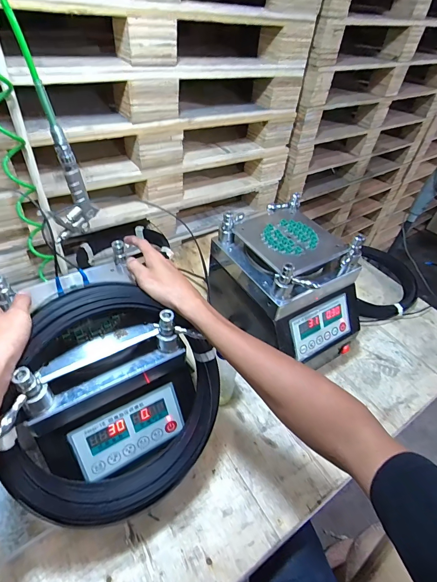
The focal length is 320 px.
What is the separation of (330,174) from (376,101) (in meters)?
0.315

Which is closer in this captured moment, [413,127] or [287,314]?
[287,314]

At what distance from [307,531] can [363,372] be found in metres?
0.347

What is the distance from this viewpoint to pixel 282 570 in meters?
0.554

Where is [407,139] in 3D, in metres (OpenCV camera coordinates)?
(0.965, -0.772, 1.631)

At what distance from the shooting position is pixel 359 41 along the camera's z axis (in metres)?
1.239

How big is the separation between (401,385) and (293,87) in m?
0.937

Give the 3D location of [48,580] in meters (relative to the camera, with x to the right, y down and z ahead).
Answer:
(-0.240, 0.410, 0.451)

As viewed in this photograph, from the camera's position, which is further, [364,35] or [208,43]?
[208,43]

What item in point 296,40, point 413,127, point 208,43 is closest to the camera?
point 296,40

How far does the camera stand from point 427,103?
59.79 inches

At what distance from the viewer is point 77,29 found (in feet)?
2.967

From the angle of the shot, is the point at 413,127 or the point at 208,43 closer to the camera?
the point at 208,43

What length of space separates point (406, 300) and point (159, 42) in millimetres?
921

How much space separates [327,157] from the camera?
1301 mm

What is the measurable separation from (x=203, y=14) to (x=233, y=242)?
550 millimetres

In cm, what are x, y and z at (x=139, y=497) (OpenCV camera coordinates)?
(-10.7, 27.9, 42.9)

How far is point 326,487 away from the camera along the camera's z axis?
562 millimetres

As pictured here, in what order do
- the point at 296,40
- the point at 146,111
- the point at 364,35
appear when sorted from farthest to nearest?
the point at 364,35
the point at 296,40
the point at 146,111

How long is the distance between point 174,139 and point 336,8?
0.597 metres

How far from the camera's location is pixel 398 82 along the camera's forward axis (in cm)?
124.3

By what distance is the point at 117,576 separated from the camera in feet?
1.509

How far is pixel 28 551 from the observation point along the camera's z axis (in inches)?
18.46
